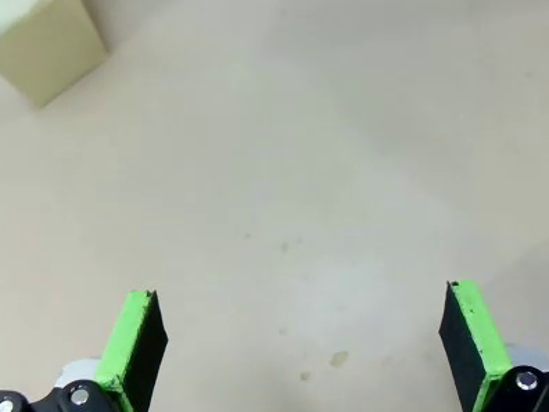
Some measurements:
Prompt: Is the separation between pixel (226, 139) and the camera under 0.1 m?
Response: no

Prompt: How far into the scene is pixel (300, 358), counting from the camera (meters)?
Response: 0.296 m

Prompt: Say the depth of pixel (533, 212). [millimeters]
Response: 291 mm

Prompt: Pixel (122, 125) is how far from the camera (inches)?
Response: 15.3 in

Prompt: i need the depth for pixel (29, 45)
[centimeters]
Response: 35.9 cm

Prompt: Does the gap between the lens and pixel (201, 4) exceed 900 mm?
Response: no

